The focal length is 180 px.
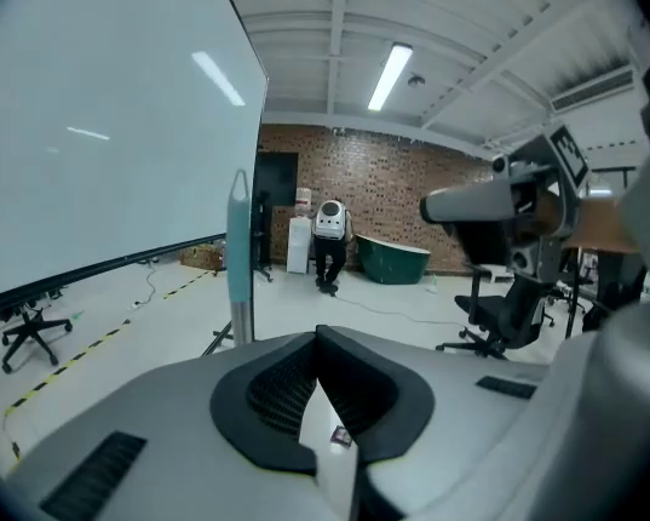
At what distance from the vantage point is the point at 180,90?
0.236 metres

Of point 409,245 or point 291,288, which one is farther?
point 409,245

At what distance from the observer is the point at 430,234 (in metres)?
2.943

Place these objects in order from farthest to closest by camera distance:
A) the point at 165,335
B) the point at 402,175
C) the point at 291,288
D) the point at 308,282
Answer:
1. the point at 402,175
2. the point at 308,282
3. the point at 291,288
4. the point at 165,335

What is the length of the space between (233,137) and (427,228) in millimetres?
3197

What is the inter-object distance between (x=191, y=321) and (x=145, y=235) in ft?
4.119

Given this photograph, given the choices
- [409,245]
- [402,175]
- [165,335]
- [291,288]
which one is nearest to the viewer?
[165,335]

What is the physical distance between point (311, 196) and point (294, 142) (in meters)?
0.926

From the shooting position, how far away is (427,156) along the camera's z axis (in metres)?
2.609

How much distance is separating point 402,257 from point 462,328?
3.950 ft

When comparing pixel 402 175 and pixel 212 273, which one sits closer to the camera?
pixel 212 273

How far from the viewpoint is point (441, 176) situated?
269.8cm

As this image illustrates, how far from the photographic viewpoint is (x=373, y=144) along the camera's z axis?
99.72 inches

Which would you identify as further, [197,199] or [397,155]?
[397,155]

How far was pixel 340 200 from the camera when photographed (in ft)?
9.012

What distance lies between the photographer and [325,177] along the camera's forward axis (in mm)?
2642

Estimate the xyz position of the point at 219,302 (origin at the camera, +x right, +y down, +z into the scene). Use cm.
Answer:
(-98.4, 41.4, 155.1)

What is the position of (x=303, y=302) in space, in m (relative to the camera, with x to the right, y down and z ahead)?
(-0.218, 0.428, 1.833)

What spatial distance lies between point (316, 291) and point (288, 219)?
1.299m

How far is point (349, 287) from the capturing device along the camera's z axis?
2.319m

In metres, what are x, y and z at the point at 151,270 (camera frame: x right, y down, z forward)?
(-2.315, 0.201, 1.858)

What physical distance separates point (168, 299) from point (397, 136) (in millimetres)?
3808

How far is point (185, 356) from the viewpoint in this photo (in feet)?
2.857
